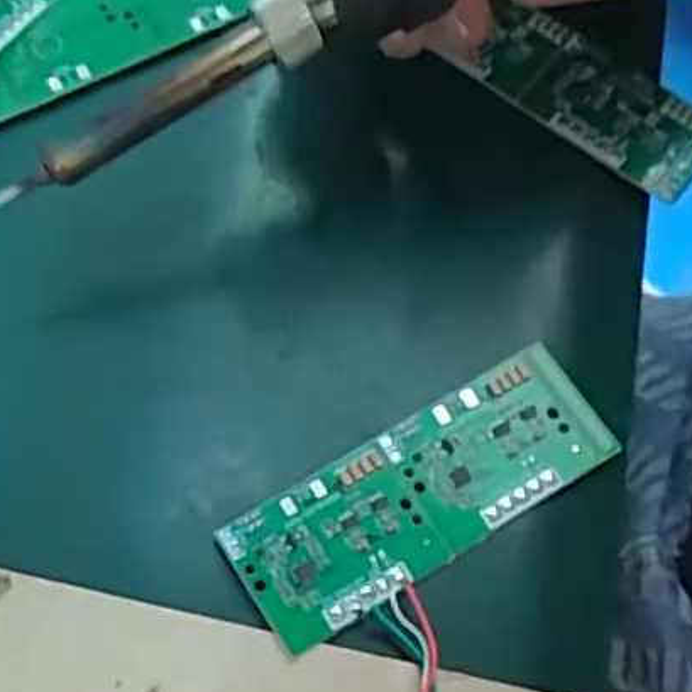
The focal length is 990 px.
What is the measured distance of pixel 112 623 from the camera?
0.162 metres

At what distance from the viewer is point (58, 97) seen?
0.669ft

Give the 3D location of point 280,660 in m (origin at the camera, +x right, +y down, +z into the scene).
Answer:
(-0.011, 0.053, 0.164)

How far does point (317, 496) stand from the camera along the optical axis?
175 mm

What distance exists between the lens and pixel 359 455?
0.179m

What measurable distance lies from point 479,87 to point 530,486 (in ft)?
0.288

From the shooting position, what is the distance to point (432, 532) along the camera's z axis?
177 mm

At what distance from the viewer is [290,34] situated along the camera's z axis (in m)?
0.167

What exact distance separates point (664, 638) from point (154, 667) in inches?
7.96

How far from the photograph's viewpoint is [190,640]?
16.3cm

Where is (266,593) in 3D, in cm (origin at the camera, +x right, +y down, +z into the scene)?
(-1.4, 4.2, 16.7)

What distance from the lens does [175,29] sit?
21.4 centimetres

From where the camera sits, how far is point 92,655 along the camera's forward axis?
0.159 m

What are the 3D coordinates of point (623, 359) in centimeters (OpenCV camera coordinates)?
(5.4, 0.3, 20.5)
